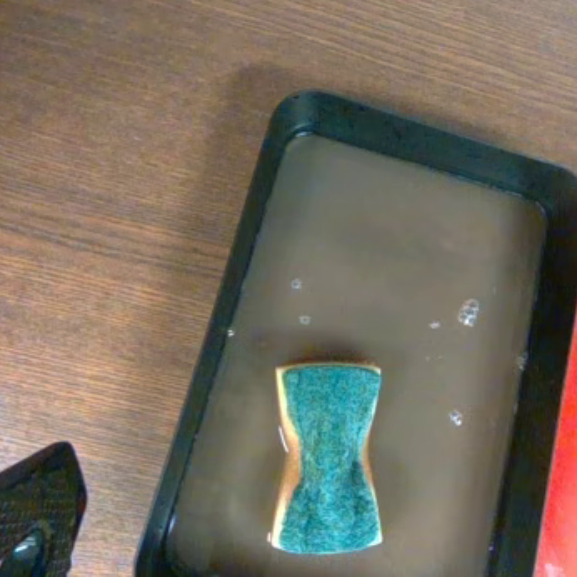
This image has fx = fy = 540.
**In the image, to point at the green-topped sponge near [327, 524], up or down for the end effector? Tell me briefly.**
Down from the camera's view.

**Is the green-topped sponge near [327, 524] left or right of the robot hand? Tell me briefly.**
Left, that's it.

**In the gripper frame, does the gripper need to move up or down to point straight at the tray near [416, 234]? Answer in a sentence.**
Go down.

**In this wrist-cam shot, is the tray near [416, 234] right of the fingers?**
Yes.

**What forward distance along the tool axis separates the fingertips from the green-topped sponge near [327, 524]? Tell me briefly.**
About 11.4 cm along the axis.

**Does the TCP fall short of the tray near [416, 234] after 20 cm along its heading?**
Yes.

